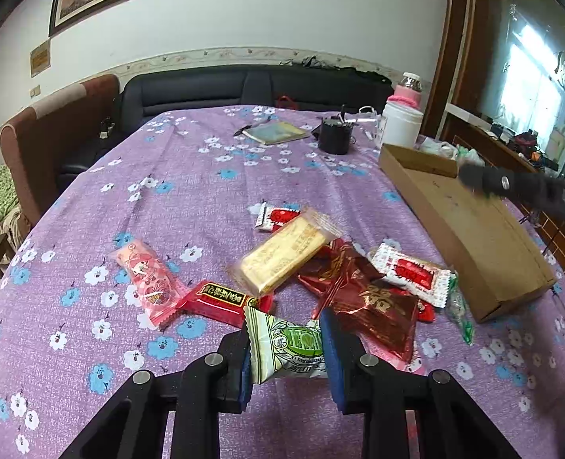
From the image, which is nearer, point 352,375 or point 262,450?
point 352,375

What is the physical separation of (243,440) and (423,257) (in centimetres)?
23.8

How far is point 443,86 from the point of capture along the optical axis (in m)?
1.177

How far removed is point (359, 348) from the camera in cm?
8.1

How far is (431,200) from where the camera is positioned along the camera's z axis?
12.41 inches

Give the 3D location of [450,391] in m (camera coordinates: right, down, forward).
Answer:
(0.053, 0.050, 0.050)

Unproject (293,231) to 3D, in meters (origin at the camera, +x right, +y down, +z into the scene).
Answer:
(0.009, 0.002, 0.201)

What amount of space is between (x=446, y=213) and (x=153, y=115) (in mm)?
1537

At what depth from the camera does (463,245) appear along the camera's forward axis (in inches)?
7.57

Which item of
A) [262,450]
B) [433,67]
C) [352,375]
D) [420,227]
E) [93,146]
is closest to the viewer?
[352,375]

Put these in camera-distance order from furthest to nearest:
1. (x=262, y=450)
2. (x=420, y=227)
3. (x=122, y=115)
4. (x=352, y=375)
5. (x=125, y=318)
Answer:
(x=122, y=115) → (x=420, y=227) → (x=125, y=318) → (x=262, y=450) → (x=352, y=375)

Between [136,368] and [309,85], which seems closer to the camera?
[136,368]

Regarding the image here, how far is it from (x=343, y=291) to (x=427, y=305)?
3.44 inches

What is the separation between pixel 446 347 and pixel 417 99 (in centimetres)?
54.1

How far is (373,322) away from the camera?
0.446 ft

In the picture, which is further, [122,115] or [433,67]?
[433,67]

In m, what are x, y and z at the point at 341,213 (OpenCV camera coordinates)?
(0.065, -0.019, 0.267)

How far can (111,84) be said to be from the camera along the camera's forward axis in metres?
1.121

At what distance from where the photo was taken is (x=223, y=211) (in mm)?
256

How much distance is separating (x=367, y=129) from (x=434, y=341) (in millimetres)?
513

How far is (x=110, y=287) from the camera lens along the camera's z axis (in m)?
0.167

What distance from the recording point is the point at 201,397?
0.055 meters

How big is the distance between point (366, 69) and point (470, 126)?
83.1cm
